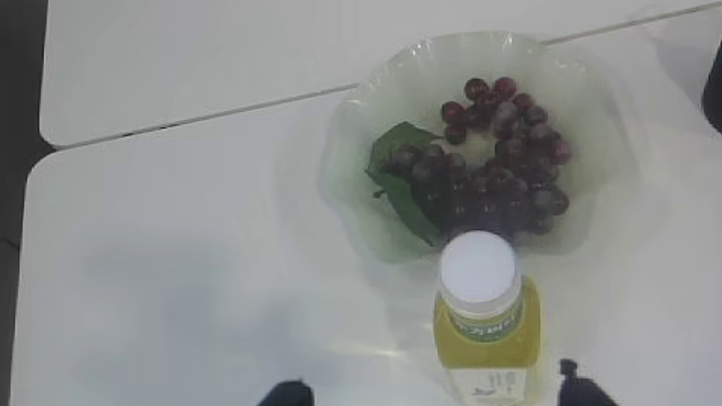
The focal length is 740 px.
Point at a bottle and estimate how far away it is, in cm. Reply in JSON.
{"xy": [486, 306], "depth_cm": 35.5}
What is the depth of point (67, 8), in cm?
77.1
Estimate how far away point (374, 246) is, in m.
0.546
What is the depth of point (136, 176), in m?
0.665
